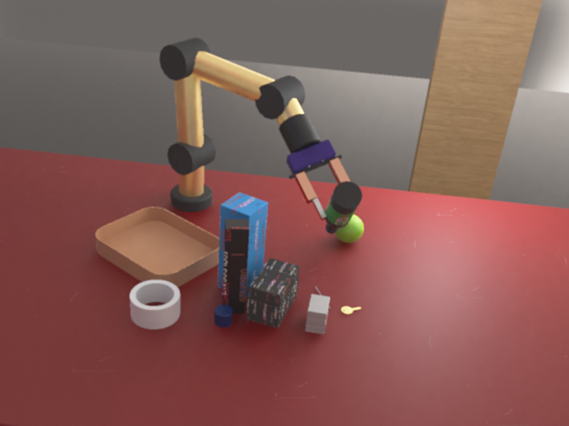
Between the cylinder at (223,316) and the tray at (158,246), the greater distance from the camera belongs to the tray.
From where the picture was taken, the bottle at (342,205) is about 1.3m away.
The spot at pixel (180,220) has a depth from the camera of 1.6m.
